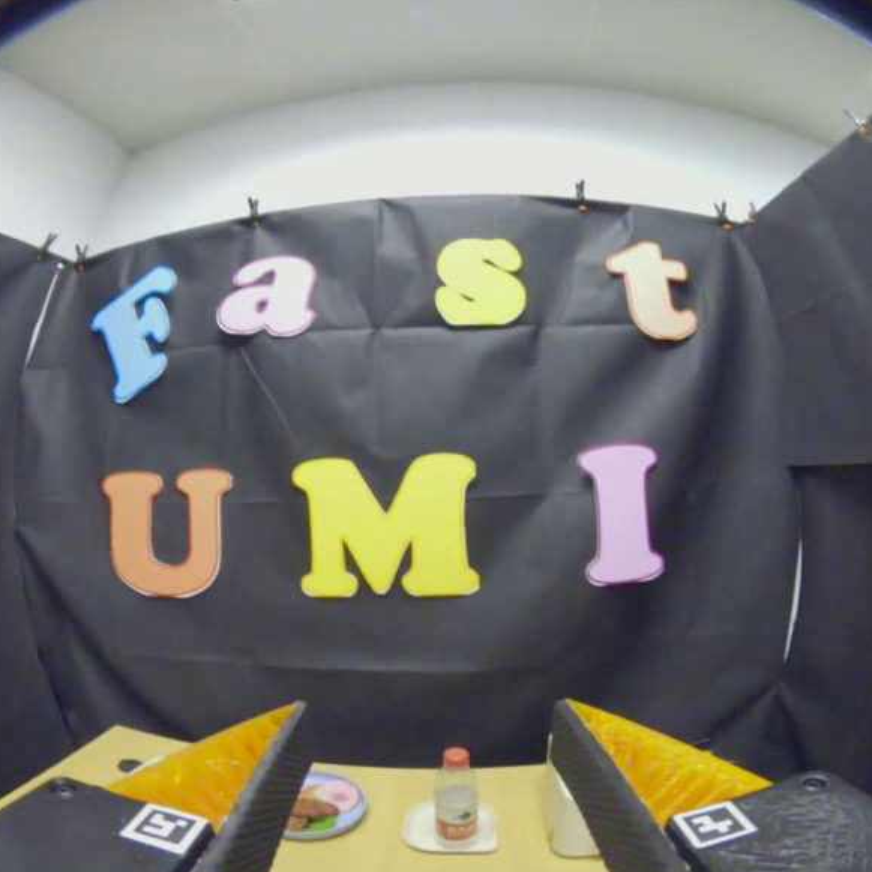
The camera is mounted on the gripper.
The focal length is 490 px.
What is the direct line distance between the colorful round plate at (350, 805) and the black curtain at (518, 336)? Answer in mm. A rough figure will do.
about 999mm
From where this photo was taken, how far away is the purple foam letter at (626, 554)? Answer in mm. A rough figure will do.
about 864mm
